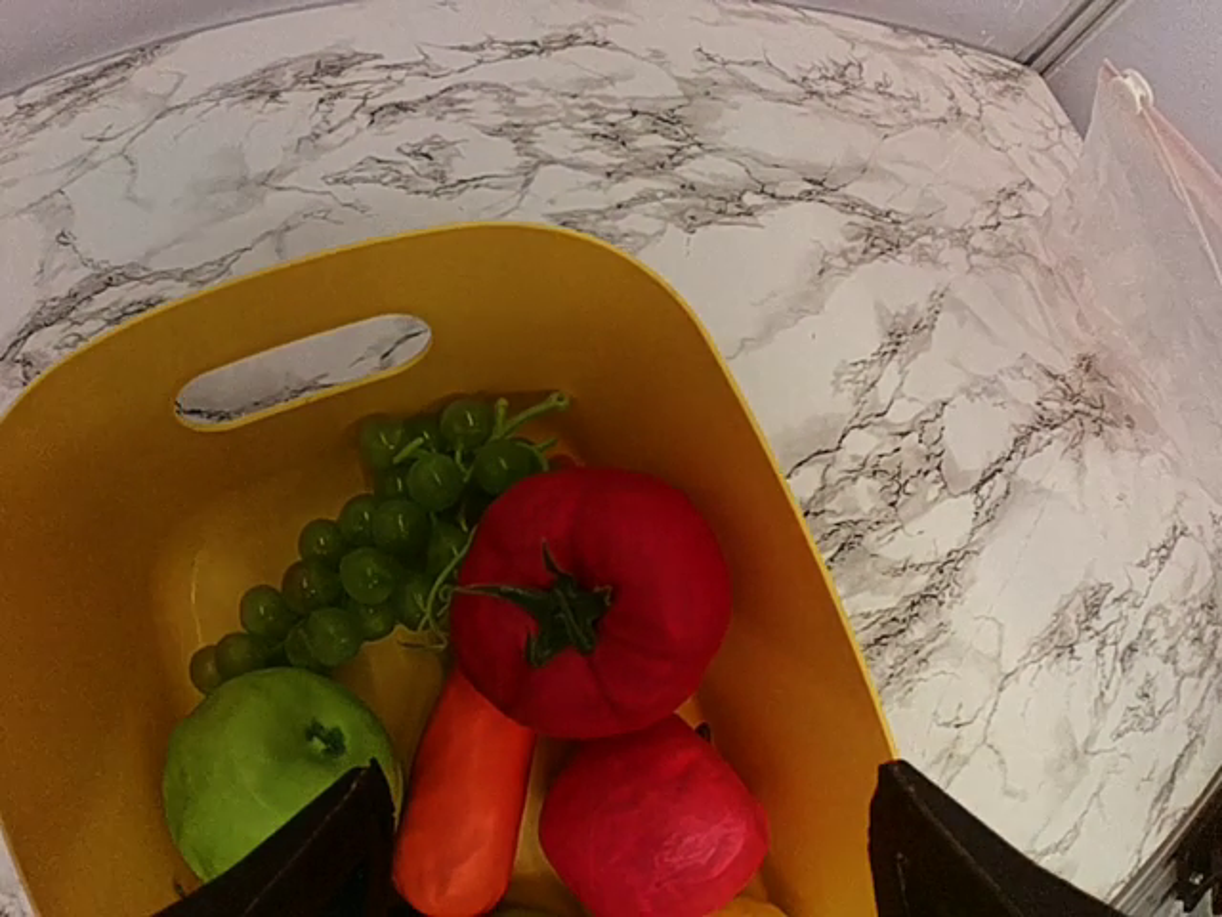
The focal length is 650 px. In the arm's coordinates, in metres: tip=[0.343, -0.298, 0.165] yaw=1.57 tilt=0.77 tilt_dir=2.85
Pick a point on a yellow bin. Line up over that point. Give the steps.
Yellow bin: at (774, 516)
Where the gripper would land: (556, 749)
Gap right in the image ≈ 0.051 m
Gap up in the image ≈ 0.059 m
Image right, in the arm's axes = (cos(yaw), sin(yaw)) = (cos(1.57), sin(1.57)) = (0.001, 1.000)
Image up, in the arm's axes = (-sin(yaw), cos(yaw)) = (-1.000, 0.001)
Move = gap right × image right + gap up × image up = 0.051 × (0.001, 1.000) + 0.059 × (-1.000, 0.001) = (-0.059, 0.051) m
New position = tip + move = (0.343, -0.298) + (-0.059, 0.051) = (0.284, -0.247) m
Length of the move = √((-0.059)² + 0.051²) = 0.078 m
Lined up already (within 0.02 m)? 0.078 ≥ 0.02, so no
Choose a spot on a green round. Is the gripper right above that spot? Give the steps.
Green round: at (270, 765)
Where the gripper would land: (556, 749)
Gap right in the image ≈ -0.078 m
Gap up in the image ≈ -0.008 m
Image right, in the arm's axes = (cos(yaw), sin(yaw)) = (cos(1.57), sin(1.57)) = (0.001, 1.000)
Image up, in the arm's axes = (-sin(yaw), cos(yaw)) = (-1.000, 0.001)
Move = gap right × image right + gap up × image up = -0.078 × (0.001, 1.000) + (-0.008) × (-1.000, 0.001) = (0.008, -0.078) m
New position = tip + move = (0.343, -0.298) + (0.008, -0.078) = (0.351, -0.376) m
Length of the move = √(0.008² + (-0.078)²) = 0.078 m
Lined up (within 0.02 m)? 0.078 ≥ 0.02, so no
